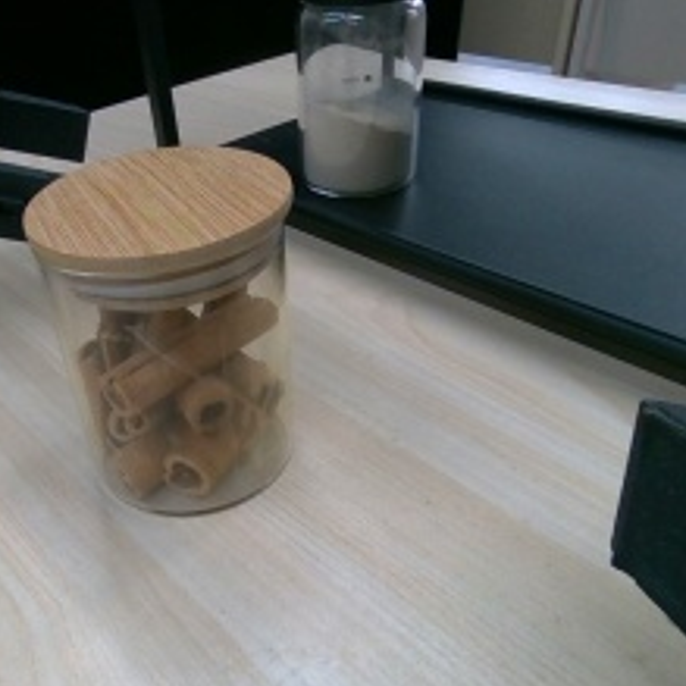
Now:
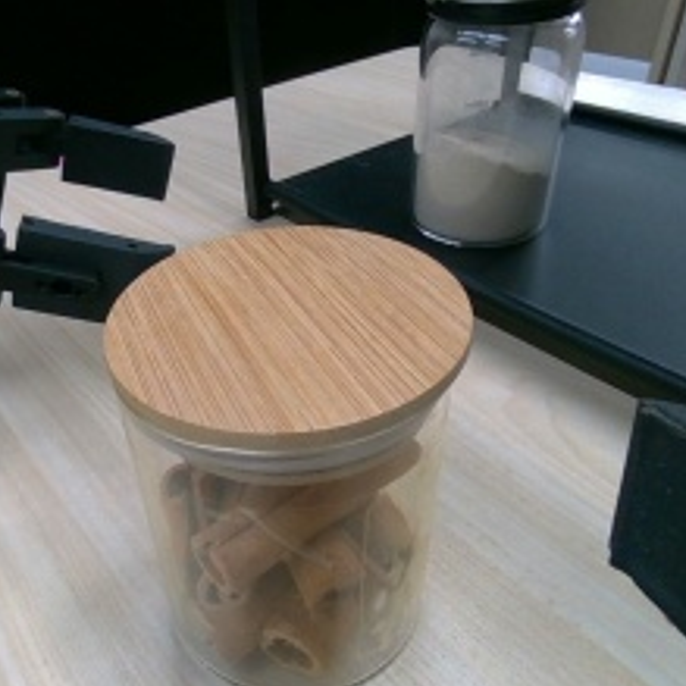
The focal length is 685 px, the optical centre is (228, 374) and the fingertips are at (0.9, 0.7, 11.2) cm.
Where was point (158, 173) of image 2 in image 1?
[76, 139]
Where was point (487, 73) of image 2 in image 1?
[350, 49]
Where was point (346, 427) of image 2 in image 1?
[191, 251]
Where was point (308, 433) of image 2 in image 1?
[165, 255]
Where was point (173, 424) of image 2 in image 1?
[71, 260]
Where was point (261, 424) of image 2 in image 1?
[133, 252]
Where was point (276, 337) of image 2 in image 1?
[150, 209]
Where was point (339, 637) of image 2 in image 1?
[223, 459]
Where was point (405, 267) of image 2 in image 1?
[249, 164]
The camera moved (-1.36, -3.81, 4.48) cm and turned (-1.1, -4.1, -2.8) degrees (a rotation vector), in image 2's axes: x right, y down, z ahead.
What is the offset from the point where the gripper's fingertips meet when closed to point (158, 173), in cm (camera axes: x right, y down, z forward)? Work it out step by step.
Match in image 1: (76, 139)
Lens distortion: small
Corrected for the turn = (76, 139) rotated by (1.1, 4.1, 2.8) degrees = (138, 121)
Shift in y = 121 − 173 = -52 px
Pixels from centre = 121 − 374 = -253 px
Depth = (focal length × move down − pixels from centre × move ahead) / shift = (685 × (-3.81) − (-253) × 4.48) / (-52) = (-2609.85 − (-1133.44)) / (-52) = -1476.41 / (-52) = 28.4 cm
Right of the camera = (x − centre x) × depth / focal length = (158 − 228) × 28.4 / 685 = -2.9 cm
Down from the camera = (y − centre y) × depth / focal length = (173 − 374) × 28.4 / 685 = -8.3 cm
Offset = (right, down, depth) − fingertips = (-2.9, -8.3, 28.4) − (0.9, 0.7, 11.2) = (-3.8, -9.0, 17.2) cm
If I closed now, would that point be between the fingertips? no
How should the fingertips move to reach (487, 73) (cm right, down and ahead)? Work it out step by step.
Match in image 1: (350, 49)
Lens distortion: small
Corrected for the turn = (350, 49) rotated by (1.1, 4.1, 2.8) degrees = (419, 35)
Shift in x = 419 − 487 = -68 px
Pixels from centre = 419 − 228 = 191 px
Depth = (focal length × move right − pixels from centre × move ahead) / shift = (685 × (-1.36) − 191 × 4.48) / (-68) = (-931.6 − 855.68) / (-68) = -1787.28 / (-68) = 26.3 cm
Right of the camera ≈ 10.0 cm
Down from the camera ≈ -11.7 cm
Offset = (right, down, depth) − fingertips = (10.0, -11.7, 26.3) − (0.9, 0.7, 11.2) = (9.1, -12.4, 15.1) cm
If I closed now, would that point be between the fingertips? no
